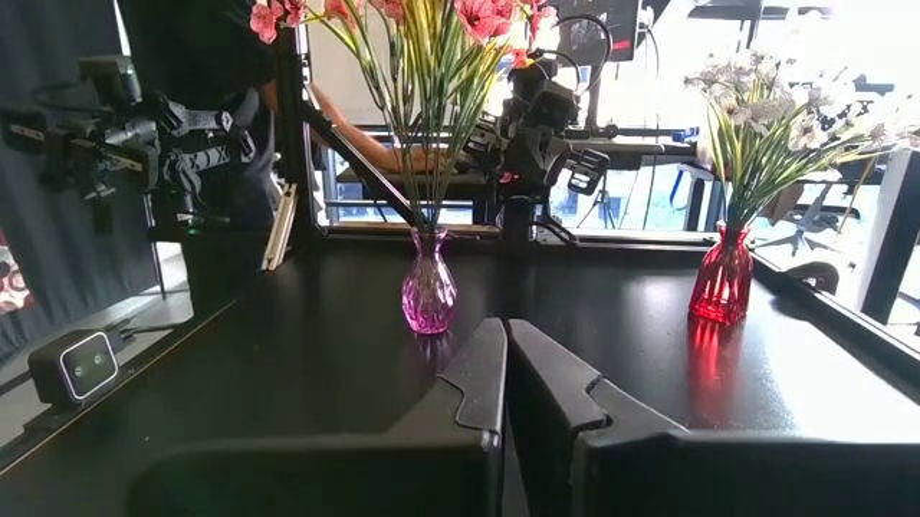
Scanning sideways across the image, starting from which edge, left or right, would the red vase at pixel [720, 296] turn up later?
left
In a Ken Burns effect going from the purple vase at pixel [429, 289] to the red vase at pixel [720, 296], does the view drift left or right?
right
